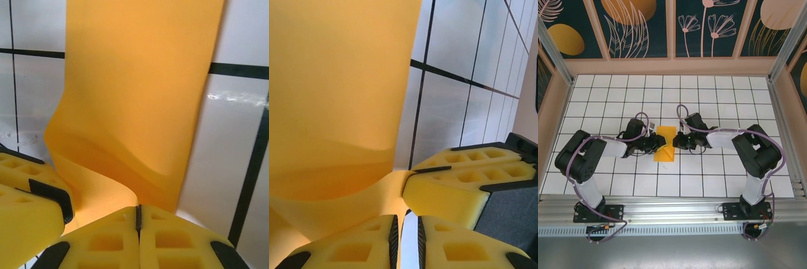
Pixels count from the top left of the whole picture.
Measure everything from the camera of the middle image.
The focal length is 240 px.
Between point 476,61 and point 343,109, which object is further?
point 476,61

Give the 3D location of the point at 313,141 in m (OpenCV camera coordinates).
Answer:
(-0.034, 0.003, 0.089)

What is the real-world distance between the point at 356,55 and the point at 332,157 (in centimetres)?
4.3

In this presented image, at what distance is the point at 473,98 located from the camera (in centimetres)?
24.9

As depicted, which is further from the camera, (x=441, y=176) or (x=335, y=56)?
(x=441, y=176)

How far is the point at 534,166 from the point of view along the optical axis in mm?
121

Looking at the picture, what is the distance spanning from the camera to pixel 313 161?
3.59 inches

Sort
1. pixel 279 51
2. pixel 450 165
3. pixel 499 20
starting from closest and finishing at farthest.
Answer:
pixel 279 51, pixel 450 165, pixel 499 20

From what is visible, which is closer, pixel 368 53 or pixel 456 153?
pixel 368 53

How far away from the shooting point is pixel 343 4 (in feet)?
0.29

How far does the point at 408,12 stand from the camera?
0.403 ft

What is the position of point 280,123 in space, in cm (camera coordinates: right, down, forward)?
(-4.0, -0.3, 7.7)

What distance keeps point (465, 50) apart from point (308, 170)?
0.16m

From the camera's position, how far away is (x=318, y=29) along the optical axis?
0.268 ft

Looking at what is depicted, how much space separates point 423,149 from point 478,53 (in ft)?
0.40

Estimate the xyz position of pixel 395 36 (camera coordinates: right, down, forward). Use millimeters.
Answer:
(-4, -48, 119)

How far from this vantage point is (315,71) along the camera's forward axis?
8.4 centimetres

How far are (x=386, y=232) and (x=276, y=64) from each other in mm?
61

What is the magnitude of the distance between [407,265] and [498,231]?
11.2 cm

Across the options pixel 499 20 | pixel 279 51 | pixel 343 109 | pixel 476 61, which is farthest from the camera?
pixel 499 20

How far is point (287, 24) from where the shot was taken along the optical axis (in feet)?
0.24

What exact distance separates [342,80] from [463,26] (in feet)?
0.43

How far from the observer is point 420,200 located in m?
0.12
